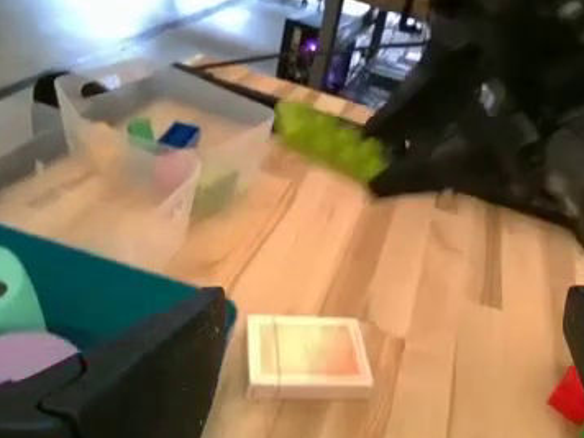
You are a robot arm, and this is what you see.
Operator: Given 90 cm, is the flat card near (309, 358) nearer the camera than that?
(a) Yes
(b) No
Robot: a
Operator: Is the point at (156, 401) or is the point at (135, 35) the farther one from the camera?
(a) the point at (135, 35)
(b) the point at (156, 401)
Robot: a
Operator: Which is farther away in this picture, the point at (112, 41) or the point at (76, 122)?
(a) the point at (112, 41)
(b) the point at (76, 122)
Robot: a
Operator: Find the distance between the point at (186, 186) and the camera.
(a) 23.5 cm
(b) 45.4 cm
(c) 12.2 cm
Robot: b
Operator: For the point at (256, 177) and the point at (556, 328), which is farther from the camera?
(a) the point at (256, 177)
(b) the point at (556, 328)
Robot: a
